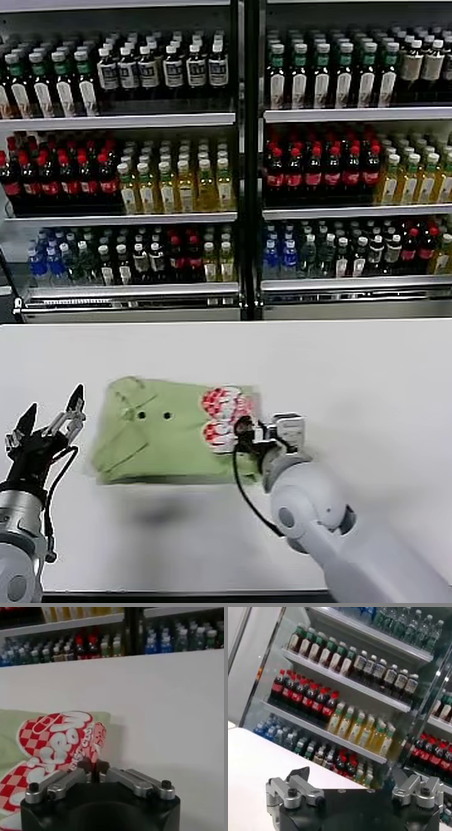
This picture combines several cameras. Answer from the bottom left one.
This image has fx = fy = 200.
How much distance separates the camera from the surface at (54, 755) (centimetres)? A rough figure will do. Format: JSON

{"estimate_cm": 24}

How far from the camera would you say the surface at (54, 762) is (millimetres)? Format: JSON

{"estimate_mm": 247}

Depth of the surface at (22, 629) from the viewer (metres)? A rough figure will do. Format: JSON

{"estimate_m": 1.08}

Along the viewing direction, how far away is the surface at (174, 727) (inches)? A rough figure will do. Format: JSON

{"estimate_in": 11}

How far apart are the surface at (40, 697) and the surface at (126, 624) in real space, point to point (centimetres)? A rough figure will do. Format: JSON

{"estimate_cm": 80}

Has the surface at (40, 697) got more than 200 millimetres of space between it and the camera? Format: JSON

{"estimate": true}

